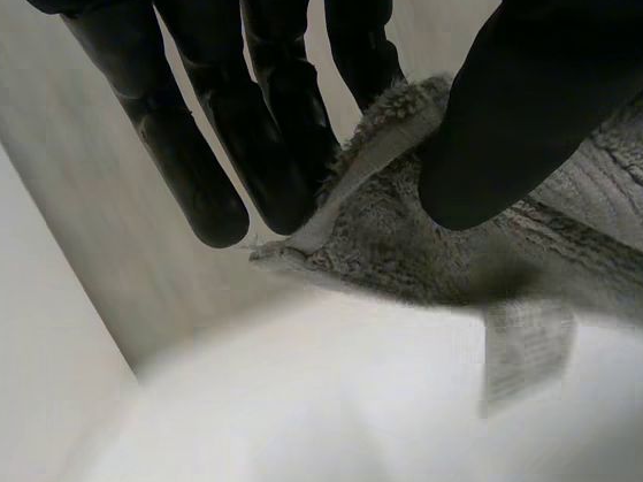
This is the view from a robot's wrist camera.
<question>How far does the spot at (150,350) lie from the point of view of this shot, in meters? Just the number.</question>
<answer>0.692</answer>
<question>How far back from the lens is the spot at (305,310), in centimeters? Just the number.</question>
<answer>62.9</answer>
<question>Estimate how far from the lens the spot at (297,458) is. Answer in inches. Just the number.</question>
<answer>13.6</answer>
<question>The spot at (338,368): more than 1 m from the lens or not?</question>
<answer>Nope.</answer>
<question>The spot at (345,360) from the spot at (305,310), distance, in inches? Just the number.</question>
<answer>7.2</answer>
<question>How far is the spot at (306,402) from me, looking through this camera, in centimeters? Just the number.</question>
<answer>41.2</answer>
